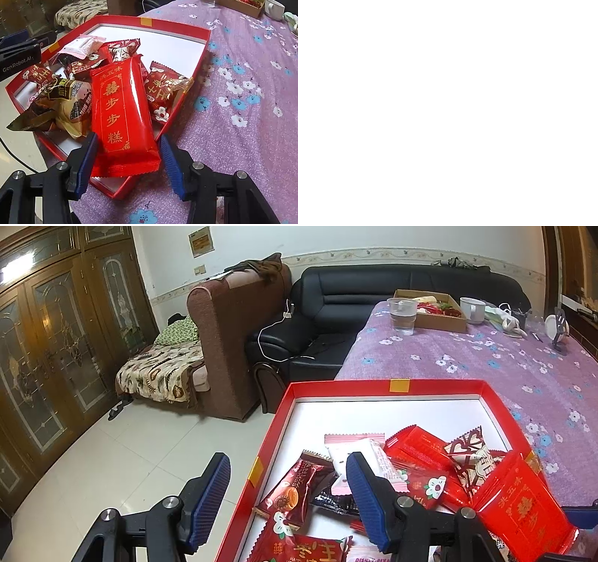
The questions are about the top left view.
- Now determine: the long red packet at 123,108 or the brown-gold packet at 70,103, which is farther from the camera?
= brown-gold packet
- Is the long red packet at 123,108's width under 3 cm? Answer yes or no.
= No.
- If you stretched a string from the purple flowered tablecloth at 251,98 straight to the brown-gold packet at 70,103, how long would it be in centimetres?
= 22.0
